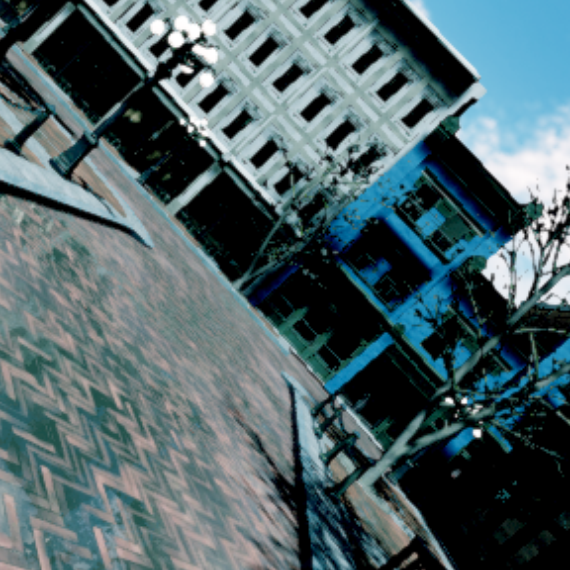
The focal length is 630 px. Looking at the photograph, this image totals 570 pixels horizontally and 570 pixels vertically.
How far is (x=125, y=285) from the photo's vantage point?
9.24 meters

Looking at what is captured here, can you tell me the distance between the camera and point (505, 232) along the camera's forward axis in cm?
2774

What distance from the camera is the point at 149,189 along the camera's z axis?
28.2 meters

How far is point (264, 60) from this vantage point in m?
28.3

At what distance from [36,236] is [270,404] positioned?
656 cm

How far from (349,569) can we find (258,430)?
2.72 metres

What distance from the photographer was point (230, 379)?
10.9m

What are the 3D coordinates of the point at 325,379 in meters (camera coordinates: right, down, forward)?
(1.63, 4.09, 27.79)

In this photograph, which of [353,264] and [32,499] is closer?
[32,499]

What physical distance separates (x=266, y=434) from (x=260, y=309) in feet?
58.8

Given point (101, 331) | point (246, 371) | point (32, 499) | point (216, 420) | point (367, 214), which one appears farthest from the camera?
point (367, 214)

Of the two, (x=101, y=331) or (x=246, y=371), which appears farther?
(x=246, y=371)

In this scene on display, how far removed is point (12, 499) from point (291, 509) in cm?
519

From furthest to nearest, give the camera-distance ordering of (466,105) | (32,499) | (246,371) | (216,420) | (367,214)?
(466,105)
(367,214)
(246,371)
(216,420)
(32,499)

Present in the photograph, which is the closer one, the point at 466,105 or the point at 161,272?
the point at 161,272

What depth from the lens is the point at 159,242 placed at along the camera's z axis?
17.1m

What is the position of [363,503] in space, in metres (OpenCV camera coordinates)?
(1.42, 4.13, 12.15)

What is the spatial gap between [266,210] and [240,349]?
46.3 feet

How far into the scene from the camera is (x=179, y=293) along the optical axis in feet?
43.1

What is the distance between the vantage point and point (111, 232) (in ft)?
38.5

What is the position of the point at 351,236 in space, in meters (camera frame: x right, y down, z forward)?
(2.73, -2.08, 27.92)

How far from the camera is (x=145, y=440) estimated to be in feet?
17.4

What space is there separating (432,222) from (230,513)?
77.5ft
